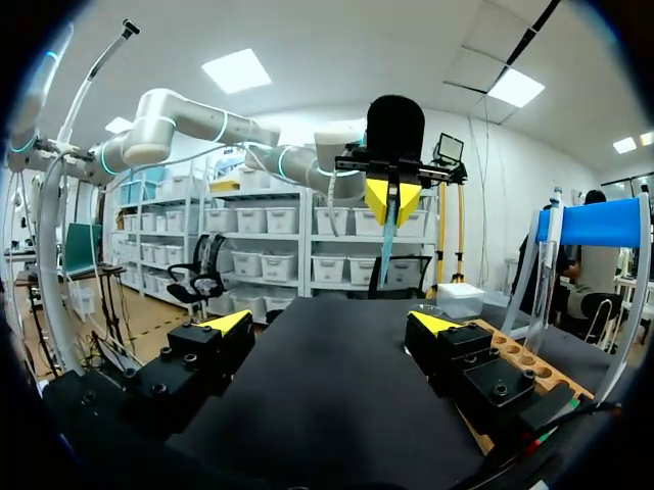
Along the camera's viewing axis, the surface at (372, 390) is 0.23 m out.
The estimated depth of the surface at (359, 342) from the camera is 0.38 m.
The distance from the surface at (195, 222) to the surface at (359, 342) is 2.53 m.
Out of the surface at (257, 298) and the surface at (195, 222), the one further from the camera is the surface at (195, 222).
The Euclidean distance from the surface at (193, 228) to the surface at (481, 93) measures 3.72 m.
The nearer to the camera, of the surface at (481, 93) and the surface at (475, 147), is the surface at (481, 93).
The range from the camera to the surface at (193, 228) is 2.18 m.
